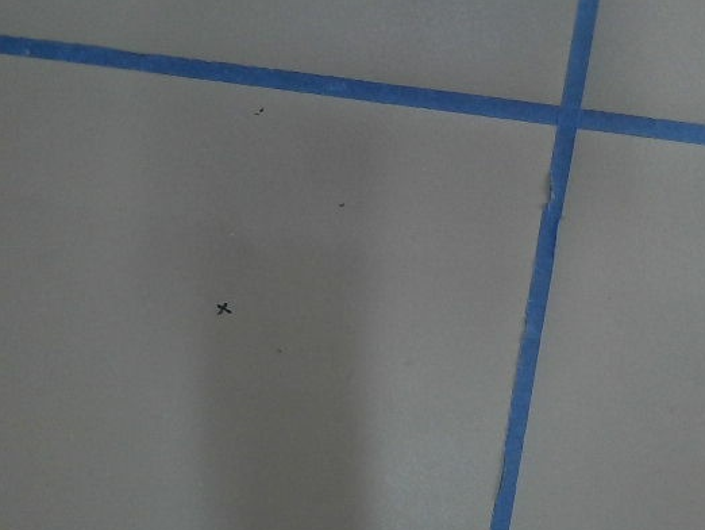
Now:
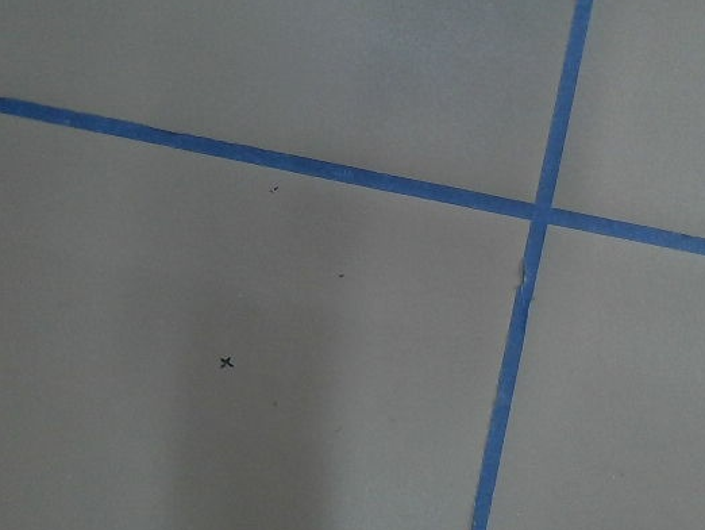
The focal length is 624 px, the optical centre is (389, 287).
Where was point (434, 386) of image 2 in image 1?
[453, 322]
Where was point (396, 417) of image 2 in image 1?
[413, 358]
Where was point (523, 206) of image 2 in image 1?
[547, 109]
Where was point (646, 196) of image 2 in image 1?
[694, 88]
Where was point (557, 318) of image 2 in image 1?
[591, 238]
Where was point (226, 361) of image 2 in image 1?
[222, 307]
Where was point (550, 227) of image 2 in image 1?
[580, 132]
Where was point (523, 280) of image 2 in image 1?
[550, 197]
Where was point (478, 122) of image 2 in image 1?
[490, 13]
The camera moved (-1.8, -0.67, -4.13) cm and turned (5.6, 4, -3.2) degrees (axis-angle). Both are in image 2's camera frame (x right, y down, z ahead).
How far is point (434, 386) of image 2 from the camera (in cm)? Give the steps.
Same point in image 1: (453, 322)
Lens distortion: small
Corrected for the turn = (453, 322) rotated by (-5.6, -4, 3.2) degrees = (406, 386)
Shift in x = 406 - 434 = -28 px
Pixels from centre = 406 - 389 = 17 px
Depth = (focal length · move right - pixels from centre · move ahead) / shift = (624 · (-1.8) - 17 · (-4.13)) / (-28) = (-1123.2 - (-70.21)) / (-28) = -1052.99 / (-28) = 37.6 cm
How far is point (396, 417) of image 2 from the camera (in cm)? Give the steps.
Same point in image 1: (413, 358)
Lens distortion: small
Corrected for the turn = (413, 358) rotated by (-5.6, -4, 3.2) degrees = (364, 421)
Shift in x = 364 - 396 = -32 px
Pixels from centre = 364 - 389 = -25 px
Depth = (focal length · move right - pixels from centre · move ahead) / shift = (624 · (-1.8) - (-25) · (-4.13)) / (-32) = (-1123.2 - 103.25) / (-32) = -1226.45 / (-32) = 38.3 cm
